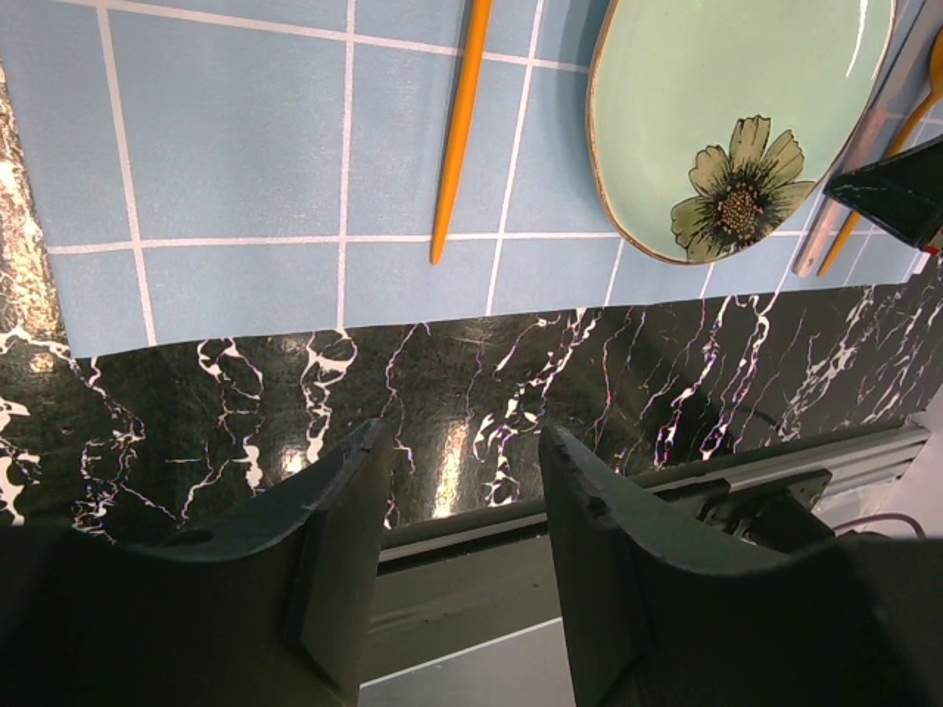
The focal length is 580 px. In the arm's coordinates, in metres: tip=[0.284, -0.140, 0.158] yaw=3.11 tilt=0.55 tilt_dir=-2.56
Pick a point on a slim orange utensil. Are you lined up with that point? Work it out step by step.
Slim orange utensil: pixel (476, 33)
Going straight down, the gripper lands at: (323, 245)
Offset right in the picture ≈ 0.070 m
Offset up in the picture ≈ 0.084 m
Picture right, in the arm's axes = (cos(yaw), sin(yaw)) = (cos(3.11), sin(3.11)) = (-1.000, 0.032)
Picture up, in the arm's axes = (-sin(yaw), cos(yaw)) = (-0.032, -1.000)
Move = offset right × picture right + offset up × picture up = 0.070 × (-1.000, 0.032) + 0.084 × (-0.032, -1.000) = (-0.073, -0.082) m
Target = tip + move = (0.284, -0.140) + (-0.073, -0.082) = (0.211, -0.222) m
Length of the move = √((-0.073)² + (-0.082)²) = 0.110 m
Lined up (within 0.02 m)? 0.110 ≥ 0.02, so no
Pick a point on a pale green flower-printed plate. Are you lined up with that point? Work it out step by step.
Pale green flower-printed plate: pixel (725, 103)
Going straight down, the gripper lands at: (323, 245)
Offset right in the picture ≈ 0.220 m
Offset up in the picture ≈ 0.051 m
Picture right, in the arm's axes = (cos(yaw), sin(yaw)) = (cos(3.11), sin(3.11)) = (-1.000, 0.032)
Picture up, in the arm's axes = (-sin(yaw), cos(yaw)) = (-0.032, -1.000)
Move = offset right × picture right + offset up × picture up = 0.220 × (-1.000, 0.032) + 0.051 × (-0.032, -1.000) = (-0.222, -0.044) m
Target = tip + move = (0.284, -0.140) + (-0.222, -0.044) = (0.062, -0.184) m
Length of the move = √((-0.222)² + (-0.044)²) = 0.226 m
Lined up (within 0.02 m)? 0.226 ≥ 0.02, so no
